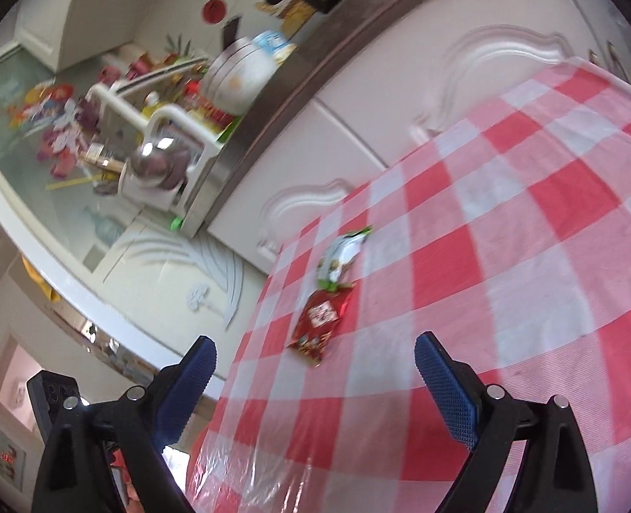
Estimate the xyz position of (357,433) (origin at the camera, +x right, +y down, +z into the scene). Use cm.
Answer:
(2.7, 11.4, 14.2)

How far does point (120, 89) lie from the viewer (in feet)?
1.175

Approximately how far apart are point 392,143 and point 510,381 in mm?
318

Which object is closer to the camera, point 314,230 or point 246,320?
point 314,230

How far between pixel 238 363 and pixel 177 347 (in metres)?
0.260

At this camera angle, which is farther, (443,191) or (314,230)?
(314,230)

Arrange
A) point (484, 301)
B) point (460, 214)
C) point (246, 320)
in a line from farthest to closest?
point (246, 320), point (460, 214), point (484, 301)

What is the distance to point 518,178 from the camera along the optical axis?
5.87 inches

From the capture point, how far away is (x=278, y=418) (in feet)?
0.691

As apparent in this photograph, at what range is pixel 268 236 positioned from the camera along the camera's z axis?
21.22 inches

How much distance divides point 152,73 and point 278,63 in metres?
0.361

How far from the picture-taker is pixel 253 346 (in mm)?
352

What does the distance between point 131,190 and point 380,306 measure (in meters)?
0.507

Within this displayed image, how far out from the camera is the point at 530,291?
106mm

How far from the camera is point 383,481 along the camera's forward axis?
10.3 cm

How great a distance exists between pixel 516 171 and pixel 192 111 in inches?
22.40

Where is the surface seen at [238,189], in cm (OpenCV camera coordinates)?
(-14.1, -12.4, 46.2)

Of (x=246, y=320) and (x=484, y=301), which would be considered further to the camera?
(x=246, y=320)

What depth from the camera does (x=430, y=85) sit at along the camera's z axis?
249 mm

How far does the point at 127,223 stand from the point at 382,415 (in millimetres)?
676

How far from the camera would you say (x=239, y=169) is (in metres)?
0.412

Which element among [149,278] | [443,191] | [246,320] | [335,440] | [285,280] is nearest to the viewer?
[335,440]

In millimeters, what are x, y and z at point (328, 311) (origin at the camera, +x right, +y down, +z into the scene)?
(12, 50, 237)
